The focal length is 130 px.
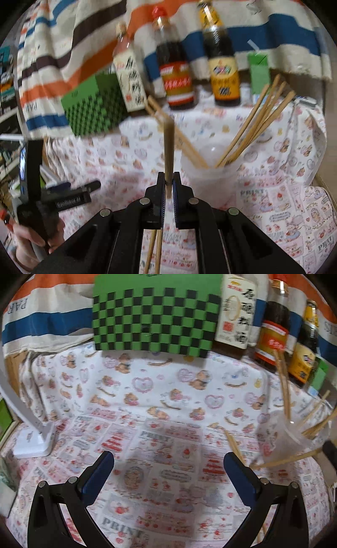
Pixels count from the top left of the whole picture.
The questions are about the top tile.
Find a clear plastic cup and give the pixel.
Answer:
[210,179]

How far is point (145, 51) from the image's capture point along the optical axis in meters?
0.247

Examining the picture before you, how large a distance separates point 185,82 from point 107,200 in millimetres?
324

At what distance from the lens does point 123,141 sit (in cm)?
31.3

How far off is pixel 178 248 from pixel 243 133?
0.741 ft

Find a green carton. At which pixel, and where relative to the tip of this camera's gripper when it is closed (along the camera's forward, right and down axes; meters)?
(258,72), offset (0.045, 0.169, -0.170)

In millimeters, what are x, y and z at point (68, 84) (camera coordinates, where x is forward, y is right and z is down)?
(319, -350, -203)

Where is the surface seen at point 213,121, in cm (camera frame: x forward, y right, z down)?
(23.4, 8.7, -3.9)

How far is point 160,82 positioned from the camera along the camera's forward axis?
0.283 metres

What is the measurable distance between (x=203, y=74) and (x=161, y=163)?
23.2 cm

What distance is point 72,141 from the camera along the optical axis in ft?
1.235

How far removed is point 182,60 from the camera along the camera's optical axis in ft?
0.741

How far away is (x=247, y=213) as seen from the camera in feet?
0.554

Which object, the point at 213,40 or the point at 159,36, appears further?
the point at 159,36

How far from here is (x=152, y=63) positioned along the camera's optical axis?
259mm

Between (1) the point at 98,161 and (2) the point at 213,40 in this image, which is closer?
(2) the point at 213,40

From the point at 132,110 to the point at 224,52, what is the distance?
242mm

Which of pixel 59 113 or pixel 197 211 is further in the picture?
pixel 59 113

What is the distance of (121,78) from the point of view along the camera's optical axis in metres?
0.261
